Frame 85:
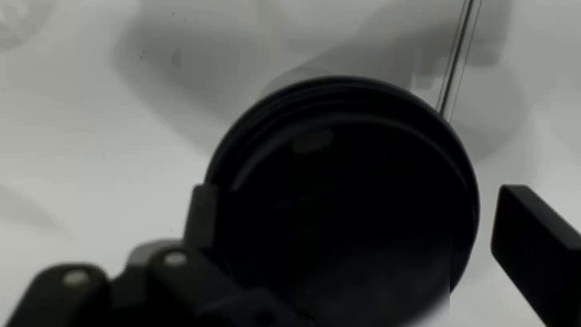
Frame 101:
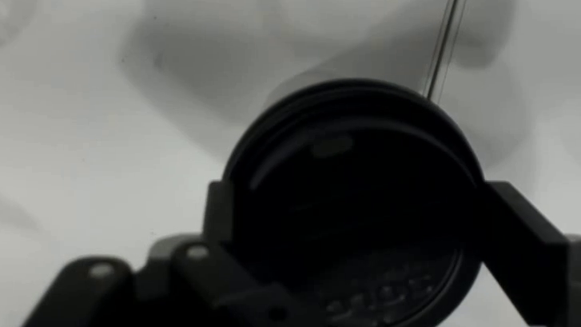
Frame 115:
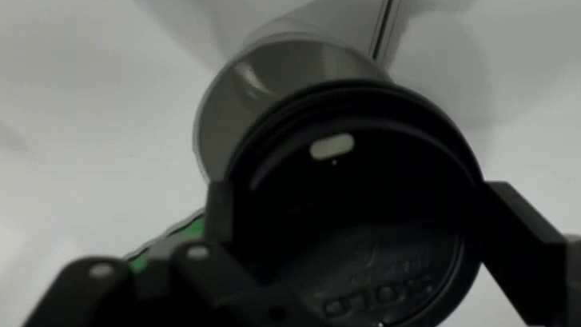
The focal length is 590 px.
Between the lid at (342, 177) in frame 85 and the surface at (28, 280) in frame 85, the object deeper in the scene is the surface at (28, 280) in frame 85.
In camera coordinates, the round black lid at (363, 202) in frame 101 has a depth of 0.16 metres.
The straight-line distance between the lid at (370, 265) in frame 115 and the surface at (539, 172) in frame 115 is 0.19 metres.
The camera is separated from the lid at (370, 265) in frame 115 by 0.17 metres.
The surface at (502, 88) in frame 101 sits 0.26 metres from the camera.
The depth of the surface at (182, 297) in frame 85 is 0.11 metres.
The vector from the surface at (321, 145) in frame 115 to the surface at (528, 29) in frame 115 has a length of 0.18 metres.
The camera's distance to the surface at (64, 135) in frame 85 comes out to 0.25 metres.
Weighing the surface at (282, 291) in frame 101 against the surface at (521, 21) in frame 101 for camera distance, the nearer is the surface at (282, 291) in frame 101.
